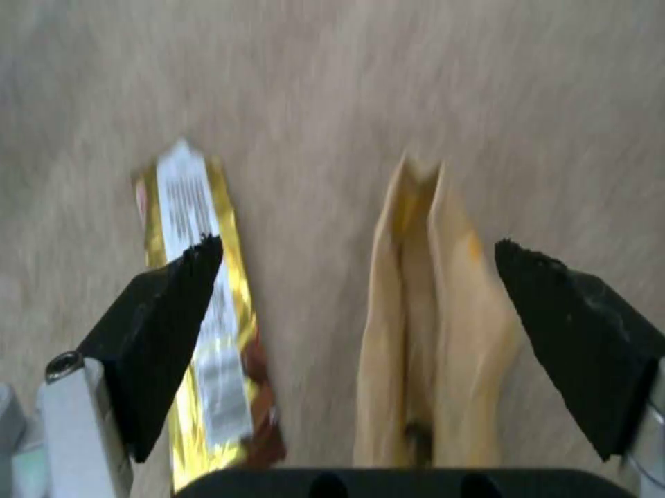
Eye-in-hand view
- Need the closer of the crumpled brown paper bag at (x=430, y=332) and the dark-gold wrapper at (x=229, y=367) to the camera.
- the crumpled brown paper bag
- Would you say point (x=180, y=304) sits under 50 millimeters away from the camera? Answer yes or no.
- No.
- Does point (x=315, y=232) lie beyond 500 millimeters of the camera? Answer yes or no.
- No.
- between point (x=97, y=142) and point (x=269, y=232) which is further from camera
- That's point (x=97, y=142).
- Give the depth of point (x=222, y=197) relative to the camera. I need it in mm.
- The depth is 245 millimeters.
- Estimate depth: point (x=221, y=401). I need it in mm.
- Maybe 199 millimeters.
